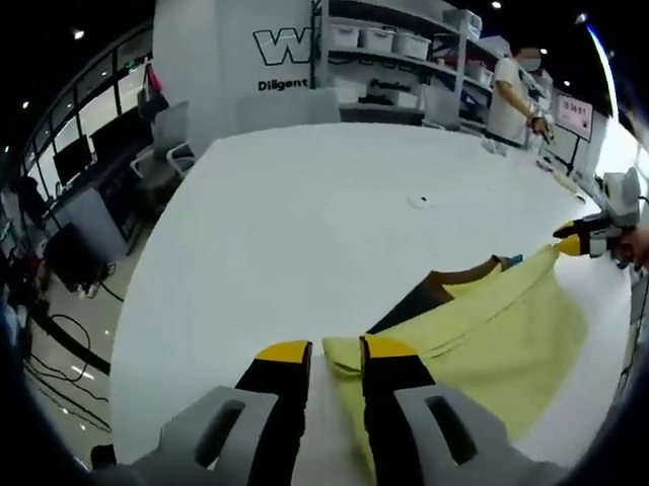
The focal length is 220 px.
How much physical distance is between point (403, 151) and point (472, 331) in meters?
0.50

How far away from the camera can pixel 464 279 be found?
214mm

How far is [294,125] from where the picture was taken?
2.622 feet

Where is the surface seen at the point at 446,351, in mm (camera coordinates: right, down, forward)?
(104, 97, 153)

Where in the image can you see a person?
(507, 91)

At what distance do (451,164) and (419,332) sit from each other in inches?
19.85

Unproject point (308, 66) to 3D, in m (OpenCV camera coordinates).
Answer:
(-0.226, -1.911, 1.733)

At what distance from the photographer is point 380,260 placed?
24.4 cm

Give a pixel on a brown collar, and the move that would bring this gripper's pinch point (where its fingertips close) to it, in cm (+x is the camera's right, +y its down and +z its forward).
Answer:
(462, 274), offset (16.1, -1.2, 9.5)

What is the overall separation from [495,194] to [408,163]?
0.749 feet

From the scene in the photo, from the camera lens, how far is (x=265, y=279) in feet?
0.73

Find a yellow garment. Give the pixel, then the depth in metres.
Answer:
[487, 334], 0.160 metres

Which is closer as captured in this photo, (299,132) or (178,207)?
(178,207)

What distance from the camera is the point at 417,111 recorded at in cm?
169.5

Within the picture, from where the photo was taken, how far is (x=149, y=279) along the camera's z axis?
214mm

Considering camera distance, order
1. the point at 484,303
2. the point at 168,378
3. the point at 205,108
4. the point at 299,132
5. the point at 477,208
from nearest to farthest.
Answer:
the point at 168,378, the point at 484,303, the point at 477,208, the point at 299,132, the point at 205,108

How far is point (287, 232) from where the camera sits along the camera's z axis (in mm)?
280

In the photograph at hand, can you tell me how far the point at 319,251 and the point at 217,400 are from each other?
0.691 ft

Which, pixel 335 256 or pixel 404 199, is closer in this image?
pixel 335 256

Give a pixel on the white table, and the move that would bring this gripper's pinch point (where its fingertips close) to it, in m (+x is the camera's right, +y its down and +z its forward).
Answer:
[303, 223], offset (-0.033, -0.078, 0.170)

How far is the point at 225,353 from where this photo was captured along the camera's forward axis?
16.0cm
